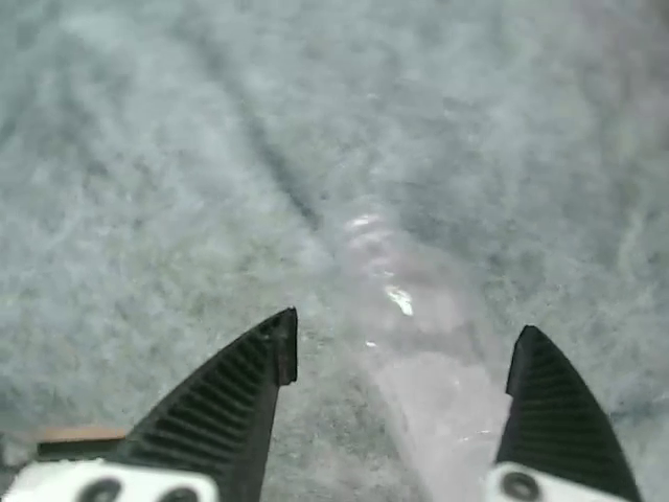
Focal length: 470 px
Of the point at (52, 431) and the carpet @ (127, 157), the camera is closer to the carpet @ (127, 157).
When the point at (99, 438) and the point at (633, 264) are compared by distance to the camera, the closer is the point at (633, 264).
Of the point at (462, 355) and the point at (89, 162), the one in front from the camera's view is the point at (89, 162).
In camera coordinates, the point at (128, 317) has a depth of 16.1 centimeters.
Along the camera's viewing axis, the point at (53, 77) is 12.6 centimeters out.
